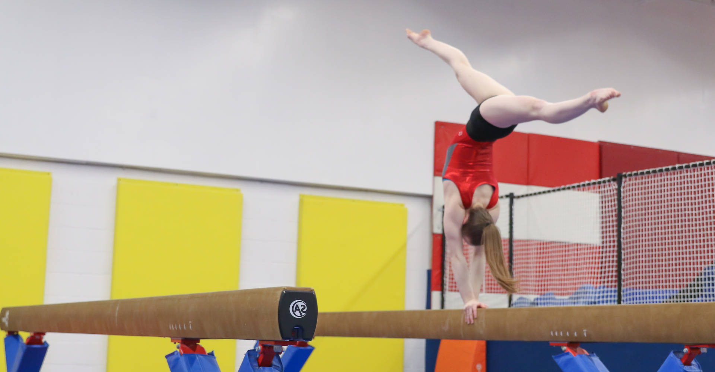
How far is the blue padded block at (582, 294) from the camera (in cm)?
668.8
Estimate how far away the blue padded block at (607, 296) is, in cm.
644.9
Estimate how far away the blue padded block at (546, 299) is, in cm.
720.5
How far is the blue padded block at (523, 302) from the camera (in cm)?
735.2
